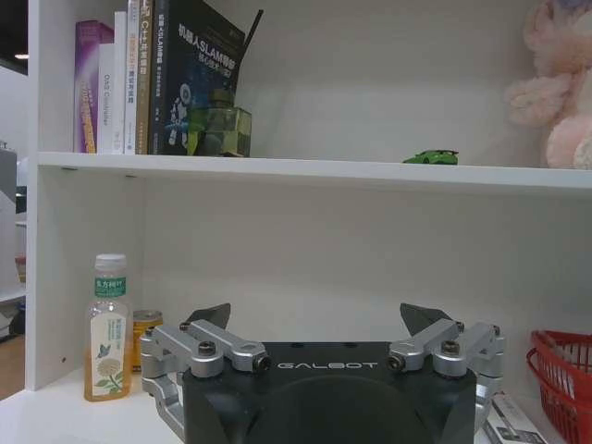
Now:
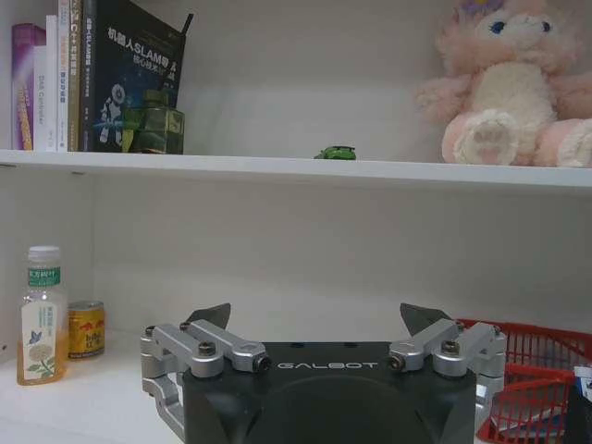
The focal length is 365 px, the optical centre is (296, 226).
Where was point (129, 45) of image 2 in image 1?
[195, 43]
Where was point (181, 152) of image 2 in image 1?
[247, 154]
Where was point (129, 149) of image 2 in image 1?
[194, 151]
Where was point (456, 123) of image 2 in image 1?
[570, 126]
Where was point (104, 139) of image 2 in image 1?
[173, 141]
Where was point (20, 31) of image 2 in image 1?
[85, 29]
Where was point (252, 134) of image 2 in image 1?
[316, 136]
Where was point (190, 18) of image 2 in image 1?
[259, 15]
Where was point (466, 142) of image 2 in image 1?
[590, 147]
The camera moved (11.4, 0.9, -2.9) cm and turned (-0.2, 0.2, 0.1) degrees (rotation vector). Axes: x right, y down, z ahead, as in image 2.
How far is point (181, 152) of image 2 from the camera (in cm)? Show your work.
In image 1: (247, 154)
Lens distortion: small
Corrected for the turn = (247, 154) rotated by (0.2, -0.2, -0.1) degrees = (246, 153)
Shift in x = 246 − 181 = 65 px
Pixels from centre = 246 − 296 = -50 px
Depth = (focal length × move right − pixels from centre × move ahead) / shift = (365 × 11.4 − (-50) × (-2.9)) / 65 = (4161 − 145) / 65 = 4016 / 65 = 61.8 cm
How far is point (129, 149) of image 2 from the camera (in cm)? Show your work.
In image 1: (194, 151)
Lens distortion: small
Corrected for the turn = (194, 151) rotated by (0.2, -0.2, -0.1) degrees = (192, 150)
Shift in x = 192 − 129 = 63 px
Pixels from centre = 192 − 296 = -104 px
Depth = (focal length × move right − pixels from centre × move ahead) / shift = (365 × 11.4 − (-104) × (-2.9)) / 63 = (4161 − 301.6) / 63 = 3859.4 / 63 = 61.3 cm
